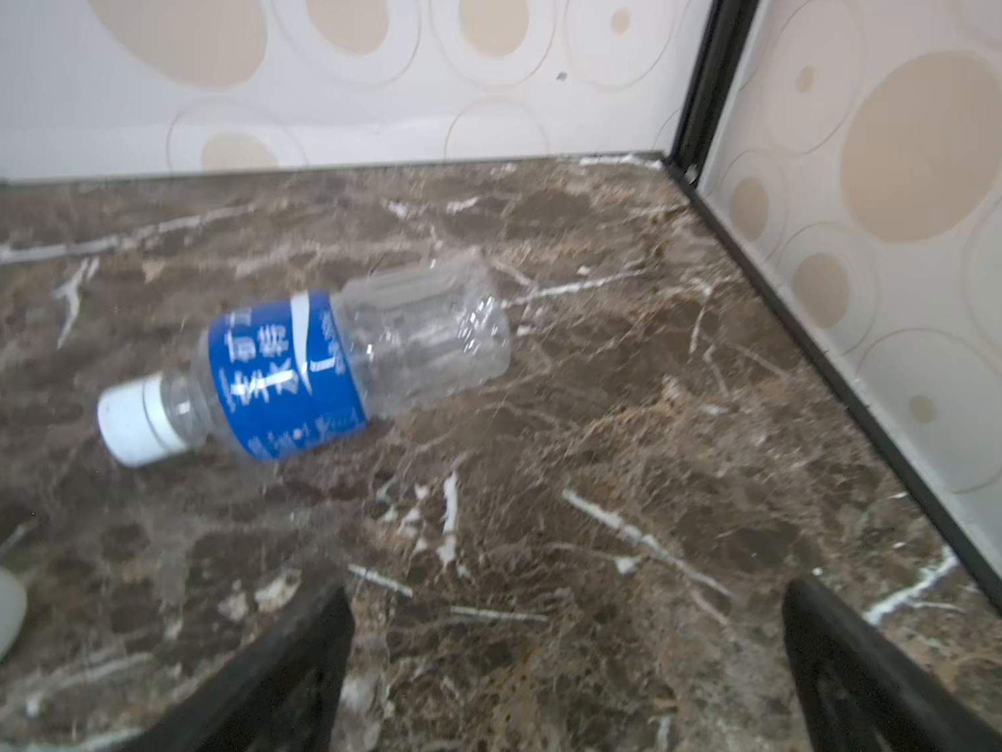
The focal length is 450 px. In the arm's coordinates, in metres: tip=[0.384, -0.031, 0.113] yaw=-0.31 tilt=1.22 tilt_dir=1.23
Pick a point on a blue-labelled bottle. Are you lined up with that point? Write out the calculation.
Blue-labelled bottle: pixel (308, 364)
Spot straight below the gripper: (540, 687)
Gap right in the image: about -0.101 m
Gap up in the image: about 0.093 m
Image right, in the arm's axes = (cos(yaw), sin(yaw)) = (cos(-0.31), sin(-0.31)) = (0.952, -0.305)
Image up, in the arm's axes = (-sin(yaw), cos(yaw)) = (0.305, 0.952)
Move = gap right * image right + gap up * image up = -0.101 * (0.952, -0.305) + 0.093 * (0.305, 0.952) = (-0.068, 0.119) m
Goal = tip + move = (0.384, -0.031) + (-0.068, 0.119) = (0.316, 0.088) m
Distance to move = sqrt((-0.068)^2 + 0.119^2) = 0.137 m
Lined up (within 0.02 m)? 0.137 >= 0.02, so no
